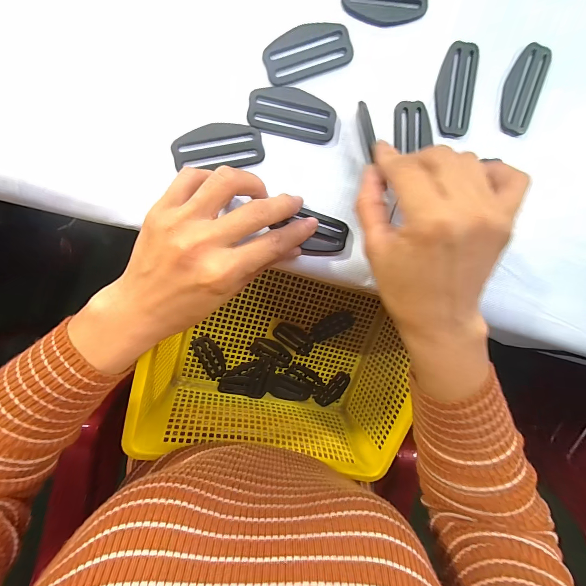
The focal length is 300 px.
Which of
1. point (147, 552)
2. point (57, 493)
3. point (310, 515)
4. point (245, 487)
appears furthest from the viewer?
point (57, 493)

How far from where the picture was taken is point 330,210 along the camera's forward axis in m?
0.222

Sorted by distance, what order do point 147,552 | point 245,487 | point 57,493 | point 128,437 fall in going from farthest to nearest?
point 57,493, point 128,437, point 245,487, point 147,552

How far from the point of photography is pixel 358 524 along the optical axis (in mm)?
181

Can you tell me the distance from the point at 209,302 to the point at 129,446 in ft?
0.701

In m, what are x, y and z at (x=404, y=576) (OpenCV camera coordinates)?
(0.060, 0.152, 0.162)

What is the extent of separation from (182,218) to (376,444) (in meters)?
0.363

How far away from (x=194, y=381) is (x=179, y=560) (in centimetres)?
25.8

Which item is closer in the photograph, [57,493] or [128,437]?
[128,437]

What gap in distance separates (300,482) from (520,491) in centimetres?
16.2

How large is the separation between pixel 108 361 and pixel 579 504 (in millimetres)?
1039

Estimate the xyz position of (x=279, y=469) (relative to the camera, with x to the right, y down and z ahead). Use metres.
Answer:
(-0.011, 0.149, 0.256)

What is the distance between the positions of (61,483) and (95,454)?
0.145 feet

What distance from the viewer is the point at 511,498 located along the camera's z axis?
0.726 feet

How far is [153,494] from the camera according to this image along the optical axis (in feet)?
0.580

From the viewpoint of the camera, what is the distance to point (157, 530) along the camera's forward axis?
0.524 feet

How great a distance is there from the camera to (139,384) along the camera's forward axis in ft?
0.910

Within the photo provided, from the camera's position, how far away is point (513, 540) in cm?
21.7

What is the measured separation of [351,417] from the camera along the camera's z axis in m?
0.437

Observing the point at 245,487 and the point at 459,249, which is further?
the point at 245,487

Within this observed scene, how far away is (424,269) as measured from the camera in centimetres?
16.1

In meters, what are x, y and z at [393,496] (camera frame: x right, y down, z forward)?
(0.147, 0.299, 0.443)

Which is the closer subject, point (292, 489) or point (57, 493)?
point (292, 489)
